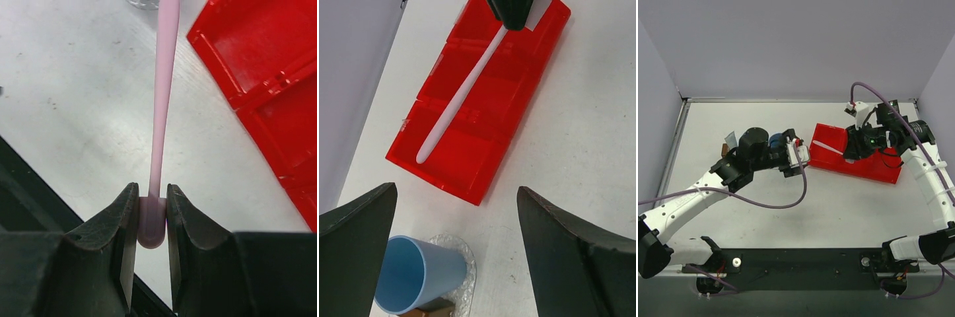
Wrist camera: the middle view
Give the lateral move that would center the gripper on the brown block at pixel x=433, y=307.
[a] 38 mm right [b] 38 mm left
Answer:
b
What's the distance between the gripper's fingertips and the toothbrush at pixel x=458, y=98?
[a] 100 mm [b] 174 mm [c] 303 mm
Answer:
a
